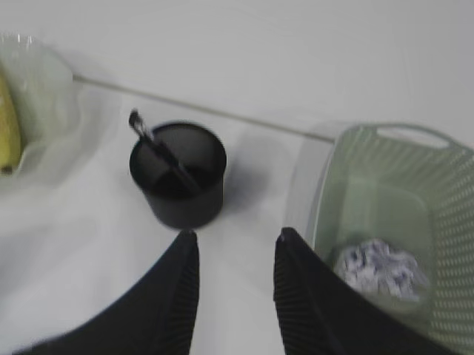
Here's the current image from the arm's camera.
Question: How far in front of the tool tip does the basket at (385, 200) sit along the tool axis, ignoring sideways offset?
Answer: 253 mm

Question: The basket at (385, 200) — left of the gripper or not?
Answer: no

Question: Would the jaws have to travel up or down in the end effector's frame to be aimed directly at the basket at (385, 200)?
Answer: down

